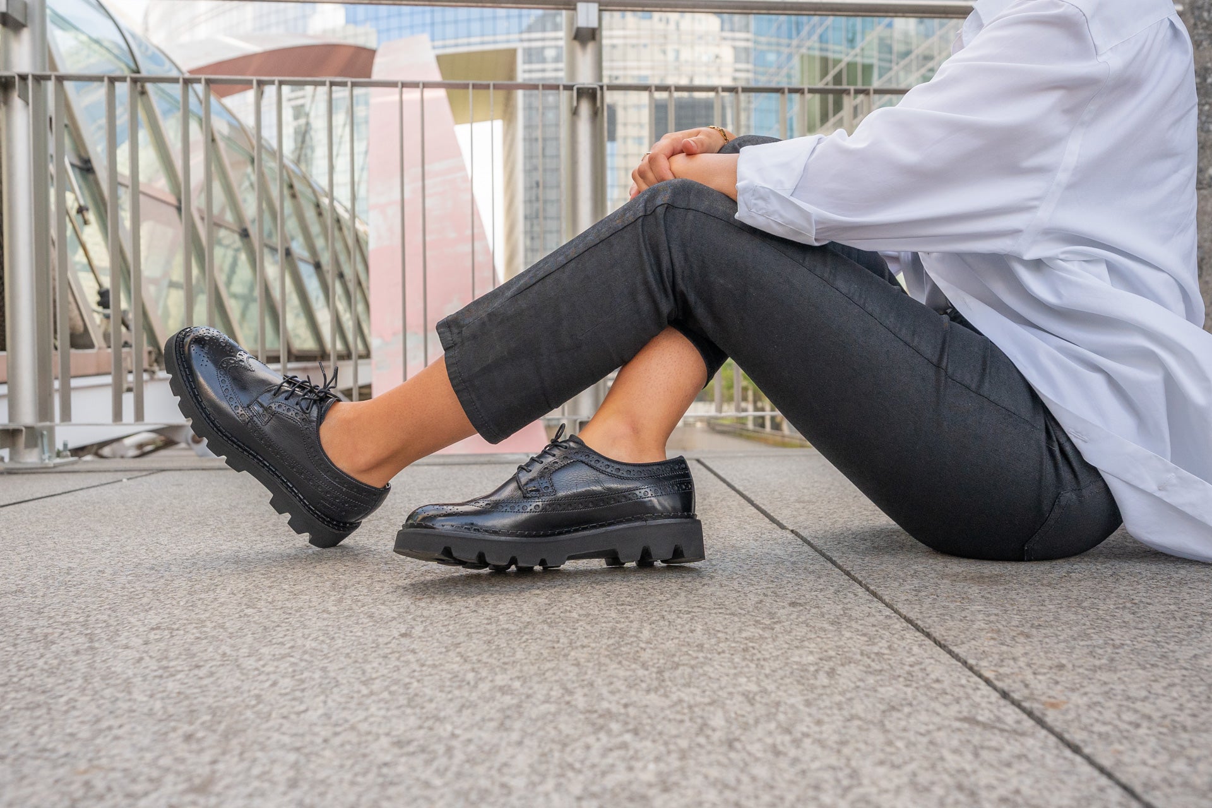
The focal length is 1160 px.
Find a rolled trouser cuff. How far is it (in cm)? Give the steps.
Location: (462, 386)
Edges: (440, 320), (491, 442)
Apparent span = √((491 − 440)² + (442 − 320)²) = 132 px
Real span ≈ 12.6 cm
Distance from the camera = focal length × real span / apparent span = 1160 × 12.6 / 132 = 110.7 cm
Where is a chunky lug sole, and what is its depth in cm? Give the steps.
Location: (558, 548)
Edges: (395, 550), (701, 543)
Apparent span = √((701 − 395)² + (550 − 543)²) = 306 px
Real span ≈ 28.6 cm
Distance from the camera = focal length × real span / apparent span = 1160 × 28.6 / 306 = 108.4 cm
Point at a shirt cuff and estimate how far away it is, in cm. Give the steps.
Location: (774, 188)
Edges: (773, 143), (777, 235)
Apparent span = √((777 − 773)² + (235 − 143)²) = 92 px
Real span ≈ 8.4 cm
Distance from the camera = focal length × real span / apparent span = 1160 × 8.4 / 92 = 105.9 cm
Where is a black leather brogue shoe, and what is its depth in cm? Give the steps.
Location: (565, 516)
Edges: (395, 538), (694, 502)
Apparent span = √((694 − 395)² + (538 − 502)²) = 301 px
Real span ≈ 28.1 cm
Distance from the camera = focal length × real span / apparent span = 1160 × 28.1 / 301 = 108.3 cm
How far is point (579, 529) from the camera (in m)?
1.090
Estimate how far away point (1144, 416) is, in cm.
104.9
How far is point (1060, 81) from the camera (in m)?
1.015
